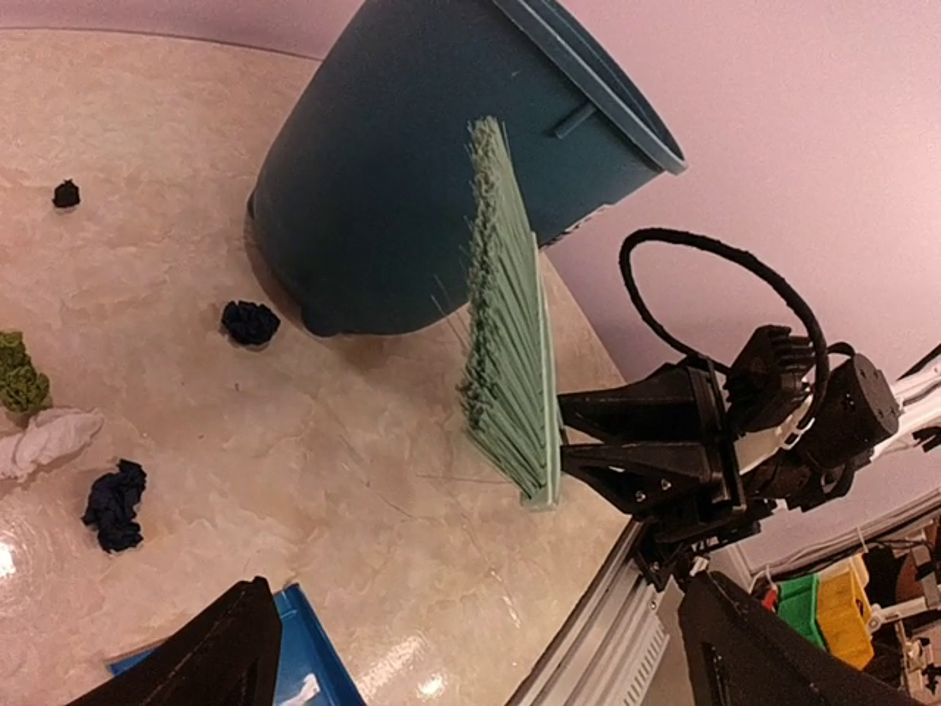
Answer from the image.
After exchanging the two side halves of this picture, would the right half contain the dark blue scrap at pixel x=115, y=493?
Yes
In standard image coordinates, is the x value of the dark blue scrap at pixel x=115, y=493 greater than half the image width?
No
